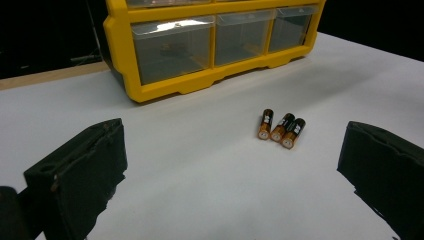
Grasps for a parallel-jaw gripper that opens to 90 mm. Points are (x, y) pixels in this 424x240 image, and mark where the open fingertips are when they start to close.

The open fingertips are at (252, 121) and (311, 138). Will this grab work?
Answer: Yes

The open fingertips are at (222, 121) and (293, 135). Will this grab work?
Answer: No

